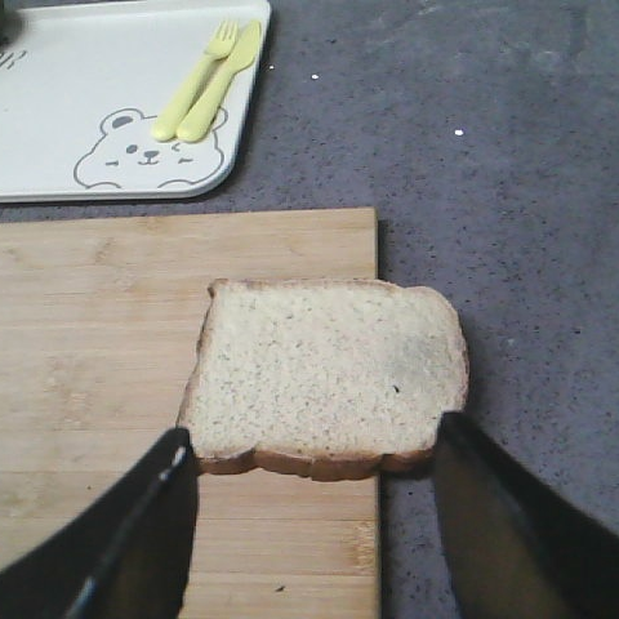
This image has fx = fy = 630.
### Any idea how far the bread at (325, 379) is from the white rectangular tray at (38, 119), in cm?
37.2 centimetres

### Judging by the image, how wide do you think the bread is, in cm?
13.6 centimetres

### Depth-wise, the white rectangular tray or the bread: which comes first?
the bread

